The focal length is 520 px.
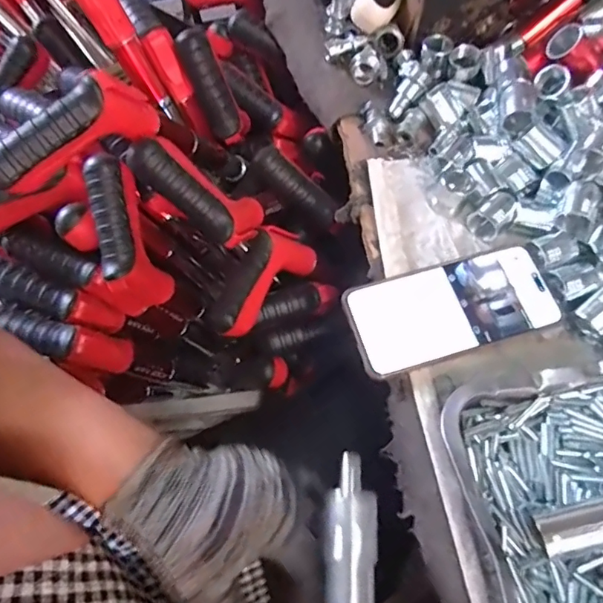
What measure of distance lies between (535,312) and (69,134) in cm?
37.3

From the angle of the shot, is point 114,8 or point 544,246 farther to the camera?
point 114,8

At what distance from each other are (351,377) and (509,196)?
0.24 m

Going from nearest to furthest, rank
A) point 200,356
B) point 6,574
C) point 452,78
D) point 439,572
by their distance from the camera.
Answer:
1. point 6,574
2. point 439,572
3. point 452,78
4. point 200,356

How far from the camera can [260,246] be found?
19.61 inches

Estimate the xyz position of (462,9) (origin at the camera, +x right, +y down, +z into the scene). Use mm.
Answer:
(151, -274, 484)

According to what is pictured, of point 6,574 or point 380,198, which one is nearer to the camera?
point 6,574

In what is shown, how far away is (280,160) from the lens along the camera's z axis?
1.710 feet

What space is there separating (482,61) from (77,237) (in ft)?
1.33

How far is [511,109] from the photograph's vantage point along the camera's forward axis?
44.6 cm

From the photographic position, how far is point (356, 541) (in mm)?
275

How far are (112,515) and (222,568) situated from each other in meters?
0.06

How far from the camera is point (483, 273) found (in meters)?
0.41

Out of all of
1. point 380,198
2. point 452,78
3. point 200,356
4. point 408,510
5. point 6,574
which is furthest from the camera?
point 200,356

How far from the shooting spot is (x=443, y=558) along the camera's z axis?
0.34m

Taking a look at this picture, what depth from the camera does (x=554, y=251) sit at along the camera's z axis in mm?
418

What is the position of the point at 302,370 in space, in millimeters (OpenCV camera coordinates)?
(1, 76, 574)

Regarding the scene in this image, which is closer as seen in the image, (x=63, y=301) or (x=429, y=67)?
(x=63, y=301)

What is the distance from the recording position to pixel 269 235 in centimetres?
49.9

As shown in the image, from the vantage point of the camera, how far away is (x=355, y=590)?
263 millimetres

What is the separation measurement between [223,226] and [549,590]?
351 mm

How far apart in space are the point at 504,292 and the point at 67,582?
344 mm

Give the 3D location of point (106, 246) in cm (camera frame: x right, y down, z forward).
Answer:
(-16.2, -4.6, 42.9)
